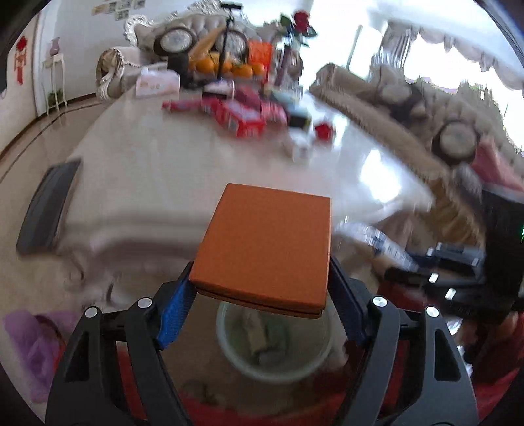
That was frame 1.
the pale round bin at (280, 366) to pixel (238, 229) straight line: 16.0 inches
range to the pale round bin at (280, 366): 13.5 inches
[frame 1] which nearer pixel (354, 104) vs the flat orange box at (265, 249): The flat orange box at (265, 249)
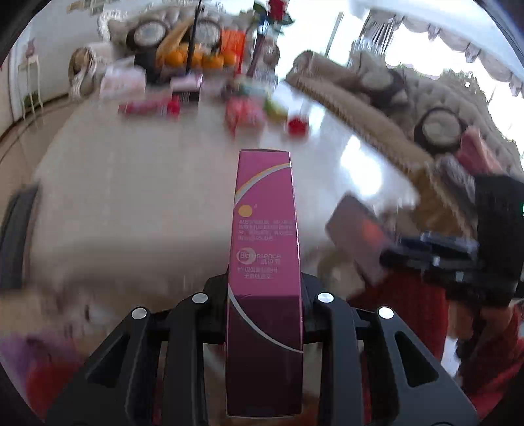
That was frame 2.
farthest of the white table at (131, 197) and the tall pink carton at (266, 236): The white table
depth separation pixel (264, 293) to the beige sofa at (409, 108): 37.2 inches
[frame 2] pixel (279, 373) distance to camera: 2.1 inches
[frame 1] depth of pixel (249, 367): 11.3 inches
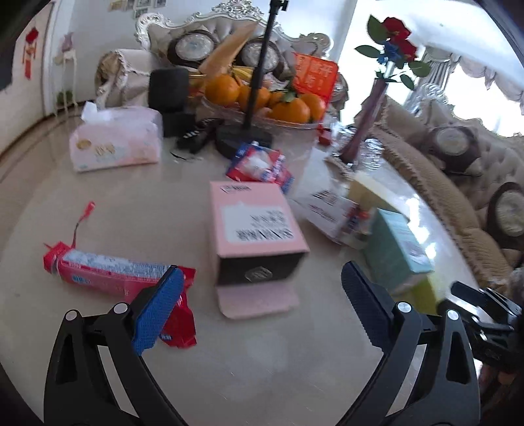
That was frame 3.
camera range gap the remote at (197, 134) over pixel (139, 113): 3.5 inches
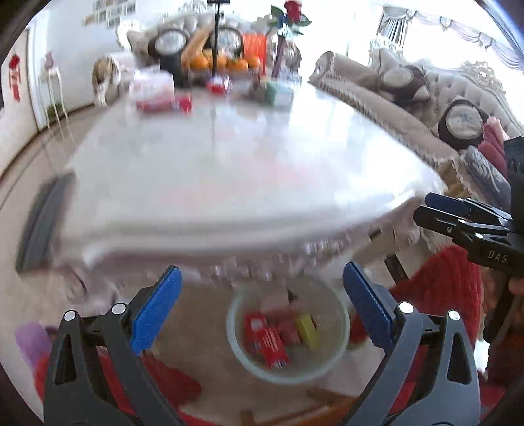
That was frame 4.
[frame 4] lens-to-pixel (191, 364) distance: 16.3 inches
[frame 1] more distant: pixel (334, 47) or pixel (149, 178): Pixel (334, 47)
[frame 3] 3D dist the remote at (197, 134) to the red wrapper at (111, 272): 10.2 inches
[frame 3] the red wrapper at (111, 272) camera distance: 4.1 inches
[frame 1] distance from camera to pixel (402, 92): 41.0 inches
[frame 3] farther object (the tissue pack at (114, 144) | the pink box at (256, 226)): The tissue pack
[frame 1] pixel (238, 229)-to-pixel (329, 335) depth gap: 9.7 inches
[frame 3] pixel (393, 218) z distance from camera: 7.2 inches
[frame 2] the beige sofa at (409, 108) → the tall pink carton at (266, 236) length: 63.5 inches
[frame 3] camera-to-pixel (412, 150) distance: 33.4 inches
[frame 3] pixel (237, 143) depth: 11.4 inches
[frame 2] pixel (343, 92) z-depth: 43.0 inches
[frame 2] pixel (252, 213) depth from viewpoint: 3.4 inches
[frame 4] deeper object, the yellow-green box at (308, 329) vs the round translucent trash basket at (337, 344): The yellow-green box
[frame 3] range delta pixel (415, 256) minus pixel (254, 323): 0.8 inches
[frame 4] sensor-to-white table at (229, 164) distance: 9.1 inches
